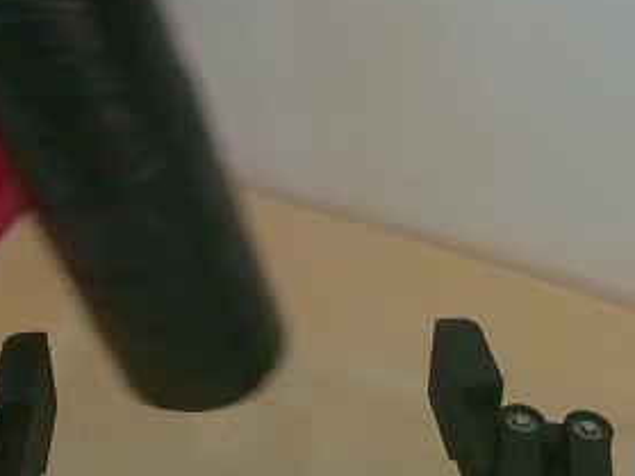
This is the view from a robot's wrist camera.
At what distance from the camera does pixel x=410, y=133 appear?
37.8 centimeters
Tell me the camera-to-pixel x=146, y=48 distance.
16.6 centimeters
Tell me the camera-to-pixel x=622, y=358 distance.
40.5 centimeters
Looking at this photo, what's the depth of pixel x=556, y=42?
33.1 centimeters
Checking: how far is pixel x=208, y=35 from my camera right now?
37.7 centimeters
